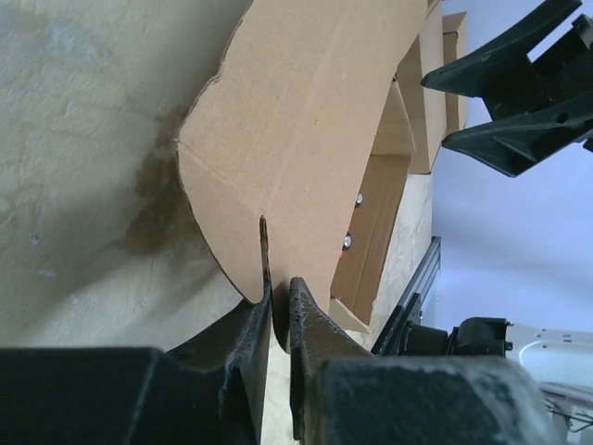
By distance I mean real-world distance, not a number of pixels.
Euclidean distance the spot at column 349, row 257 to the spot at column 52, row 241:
21.8 centimeters
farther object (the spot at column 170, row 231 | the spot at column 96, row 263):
the spot at column 170, row 231
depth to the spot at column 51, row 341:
13.2 centimeters
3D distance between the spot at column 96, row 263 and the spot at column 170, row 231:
3.8 centimeters
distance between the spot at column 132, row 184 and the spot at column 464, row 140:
24.7 centimeters
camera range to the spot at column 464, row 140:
28.6 centimeters
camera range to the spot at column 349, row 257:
30.2 centimeters
